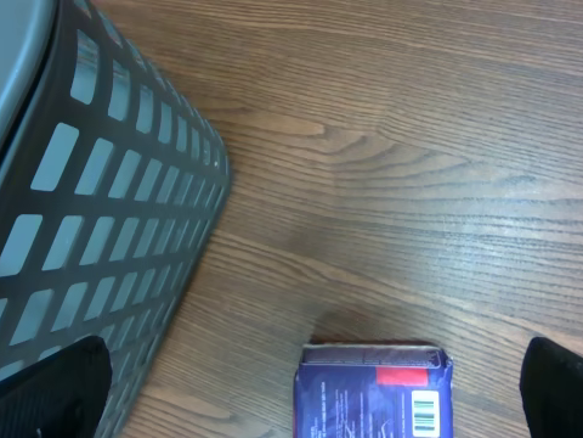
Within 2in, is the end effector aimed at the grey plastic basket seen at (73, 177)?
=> No.
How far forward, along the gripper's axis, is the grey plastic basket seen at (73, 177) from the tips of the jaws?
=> Around 8.3cm.
